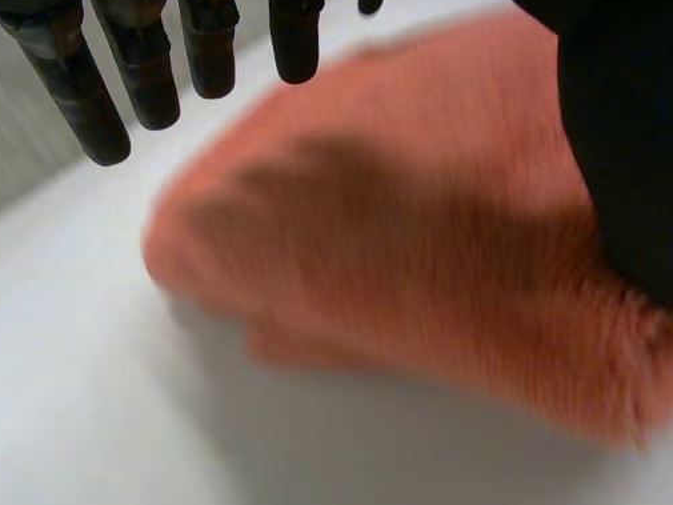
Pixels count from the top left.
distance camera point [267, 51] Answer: 63.4 cm
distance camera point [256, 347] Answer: 19.4 cm
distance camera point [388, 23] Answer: 48.3 cm
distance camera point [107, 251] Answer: 32.5 cm
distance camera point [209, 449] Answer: 16.6 cm
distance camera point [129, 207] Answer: 37.5 cm
